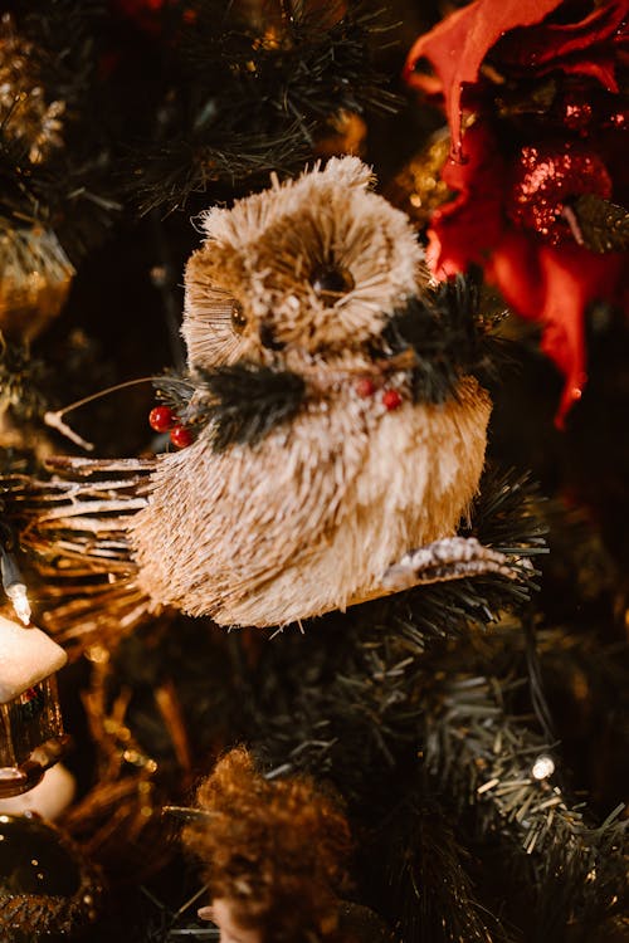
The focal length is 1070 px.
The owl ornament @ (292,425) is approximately 10.4 centimetres in width.
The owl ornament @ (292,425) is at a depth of 27.9 centimetres.
